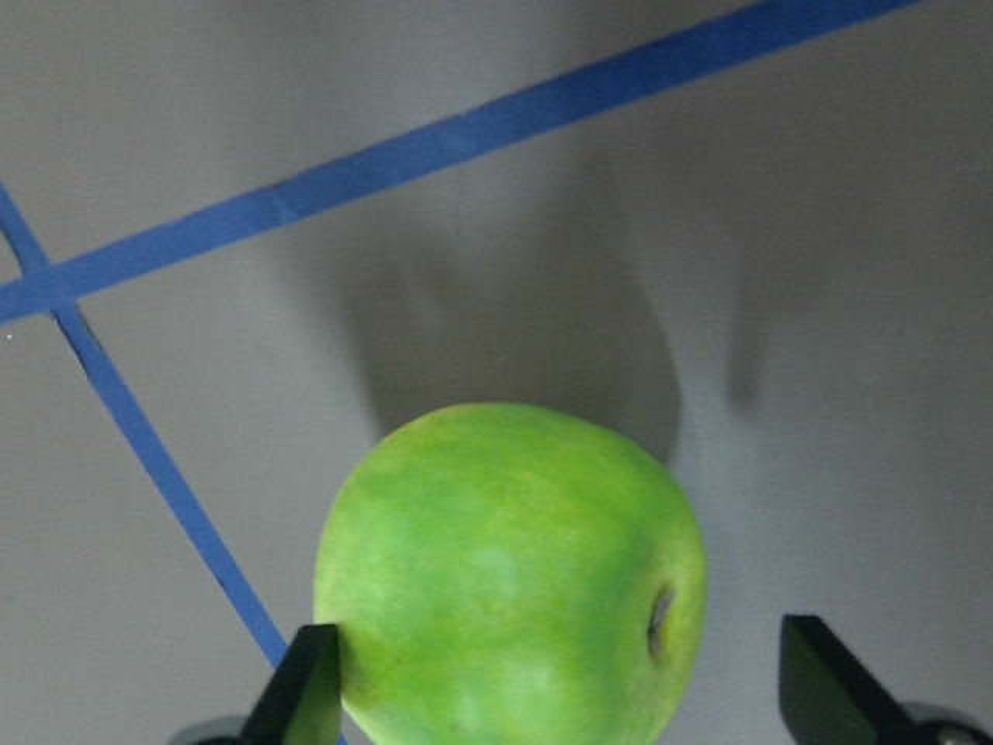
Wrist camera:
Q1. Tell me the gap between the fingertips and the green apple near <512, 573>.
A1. Looks like 0.035 metres.

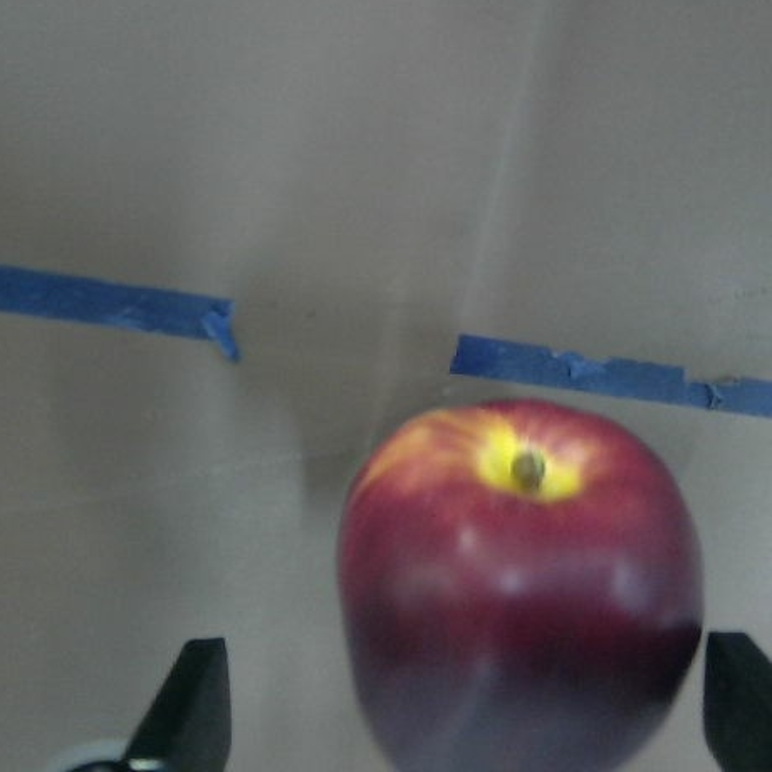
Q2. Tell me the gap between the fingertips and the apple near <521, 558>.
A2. Looks like 0.039 metres.

